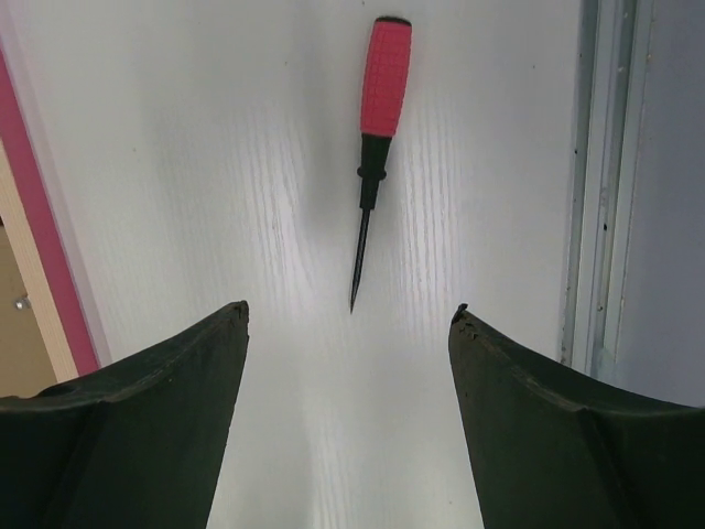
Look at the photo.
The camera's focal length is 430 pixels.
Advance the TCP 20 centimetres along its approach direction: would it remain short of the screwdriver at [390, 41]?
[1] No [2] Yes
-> 1
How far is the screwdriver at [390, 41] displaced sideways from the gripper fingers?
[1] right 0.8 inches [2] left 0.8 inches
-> 1
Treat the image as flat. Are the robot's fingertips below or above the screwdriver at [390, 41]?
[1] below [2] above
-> 1
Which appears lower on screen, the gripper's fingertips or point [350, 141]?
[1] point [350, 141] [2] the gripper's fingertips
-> 2
